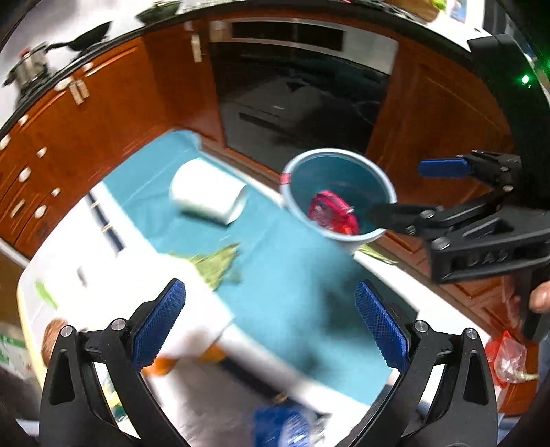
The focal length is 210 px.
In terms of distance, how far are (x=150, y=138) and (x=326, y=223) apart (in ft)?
3.704

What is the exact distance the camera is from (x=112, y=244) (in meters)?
0.260

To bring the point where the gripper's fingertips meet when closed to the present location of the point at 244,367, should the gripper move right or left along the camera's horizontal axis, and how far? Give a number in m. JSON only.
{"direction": "left", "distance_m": 0.026}

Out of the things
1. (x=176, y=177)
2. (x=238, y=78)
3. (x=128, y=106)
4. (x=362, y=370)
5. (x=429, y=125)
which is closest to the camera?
(x=362, y=370)

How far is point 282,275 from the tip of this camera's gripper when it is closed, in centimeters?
11.1

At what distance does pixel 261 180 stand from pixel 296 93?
505 millimetres

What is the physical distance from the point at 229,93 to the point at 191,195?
0.607 m

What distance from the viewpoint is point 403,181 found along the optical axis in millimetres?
489

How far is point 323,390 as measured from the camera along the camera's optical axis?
0.164 m

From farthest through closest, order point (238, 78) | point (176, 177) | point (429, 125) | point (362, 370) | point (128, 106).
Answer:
point (128, 106) > point (238, 78) > point (429, 125) > point (176, 177) > point (362, 370)

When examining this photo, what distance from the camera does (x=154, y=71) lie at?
790 millimetres

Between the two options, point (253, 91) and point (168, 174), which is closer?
point (168, 174)

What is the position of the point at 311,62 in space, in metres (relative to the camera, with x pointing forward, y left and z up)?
(0.404, -0.106, 0.401)

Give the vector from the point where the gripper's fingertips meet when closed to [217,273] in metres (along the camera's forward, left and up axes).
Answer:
(0.095, 0.058, -0.021)

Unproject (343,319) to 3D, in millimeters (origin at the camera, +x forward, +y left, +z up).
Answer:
(206, -83, -106)

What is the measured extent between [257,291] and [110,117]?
1.153 metres

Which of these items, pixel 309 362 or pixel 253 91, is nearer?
pixel 309 362

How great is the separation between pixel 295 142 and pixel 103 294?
662mm

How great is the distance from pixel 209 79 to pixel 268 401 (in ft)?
3.027

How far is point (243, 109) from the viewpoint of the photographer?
27.18 inches

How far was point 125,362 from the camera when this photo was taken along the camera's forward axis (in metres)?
0.043

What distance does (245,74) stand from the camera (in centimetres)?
55.1

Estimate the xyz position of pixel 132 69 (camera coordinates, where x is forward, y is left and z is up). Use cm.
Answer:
(68.8, 69.5, 78.4)

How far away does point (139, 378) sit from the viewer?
3.9 cm

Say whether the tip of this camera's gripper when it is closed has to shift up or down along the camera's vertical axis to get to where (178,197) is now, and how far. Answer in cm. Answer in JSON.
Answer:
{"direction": "up", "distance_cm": 7.0}

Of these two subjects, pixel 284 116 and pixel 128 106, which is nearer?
pixel 284 116

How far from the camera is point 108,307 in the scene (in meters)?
0.208
